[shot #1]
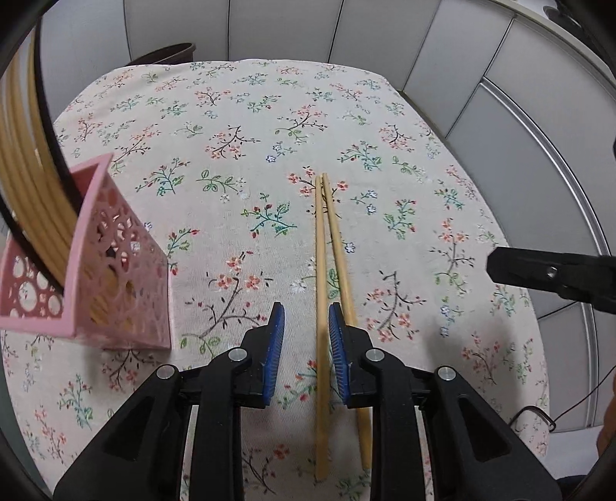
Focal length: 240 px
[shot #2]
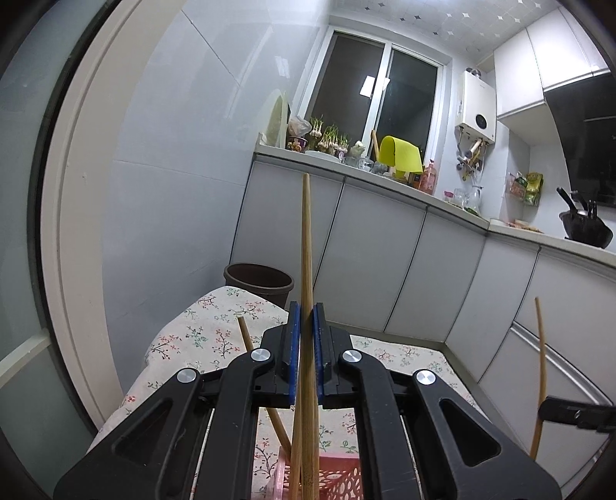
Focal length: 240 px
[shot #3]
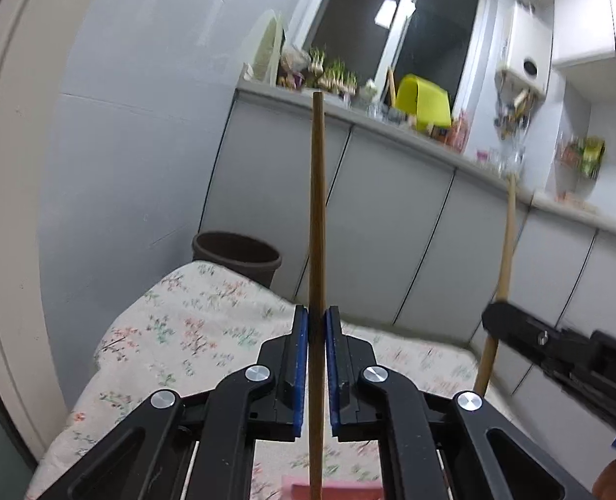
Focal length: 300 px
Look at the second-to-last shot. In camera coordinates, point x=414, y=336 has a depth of 43.0 in.
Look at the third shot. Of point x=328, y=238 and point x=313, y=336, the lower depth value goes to point x=313, y=336.
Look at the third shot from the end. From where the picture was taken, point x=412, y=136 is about 10.8 in away.
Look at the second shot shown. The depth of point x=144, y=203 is 14.8 in.
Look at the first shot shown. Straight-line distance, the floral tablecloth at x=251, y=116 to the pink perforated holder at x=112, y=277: 9.3 in.
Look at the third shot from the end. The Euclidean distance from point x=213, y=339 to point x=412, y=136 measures 12.8 in.
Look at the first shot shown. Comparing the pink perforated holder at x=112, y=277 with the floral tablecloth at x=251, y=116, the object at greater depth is the floral tablecloth.
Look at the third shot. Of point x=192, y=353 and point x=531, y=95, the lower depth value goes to point x=192, y=353.
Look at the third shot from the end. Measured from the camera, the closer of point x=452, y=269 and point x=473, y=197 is point x=452, y=269.
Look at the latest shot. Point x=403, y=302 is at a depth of 43.4 in.
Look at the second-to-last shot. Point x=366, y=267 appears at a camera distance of 40.3 in.
